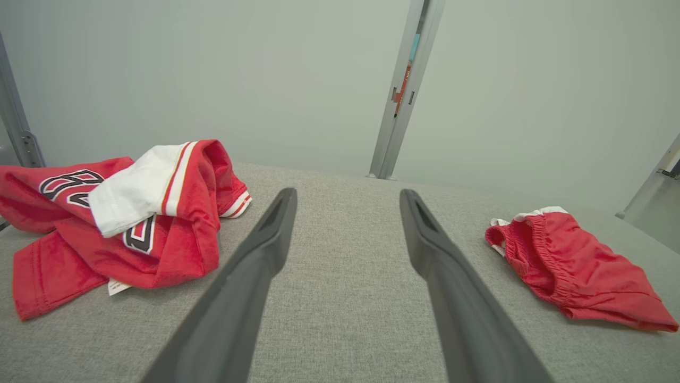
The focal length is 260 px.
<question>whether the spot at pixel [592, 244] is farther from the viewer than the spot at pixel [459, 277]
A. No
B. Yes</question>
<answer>B</answer>
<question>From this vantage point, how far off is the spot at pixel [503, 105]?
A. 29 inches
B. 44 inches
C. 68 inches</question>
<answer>A</answer>
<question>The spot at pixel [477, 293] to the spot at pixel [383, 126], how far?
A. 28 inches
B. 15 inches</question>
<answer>A</answer>
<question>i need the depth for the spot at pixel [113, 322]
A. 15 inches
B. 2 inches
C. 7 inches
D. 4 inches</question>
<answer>C</answer>
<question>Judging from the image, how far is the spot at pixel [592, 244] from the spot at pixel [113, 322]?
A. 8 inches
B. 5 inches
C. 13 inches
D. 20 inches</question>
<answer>D</answer>
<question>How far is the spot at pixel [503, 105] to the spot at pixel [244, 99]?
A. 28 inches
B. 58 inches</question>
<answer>A</answer>
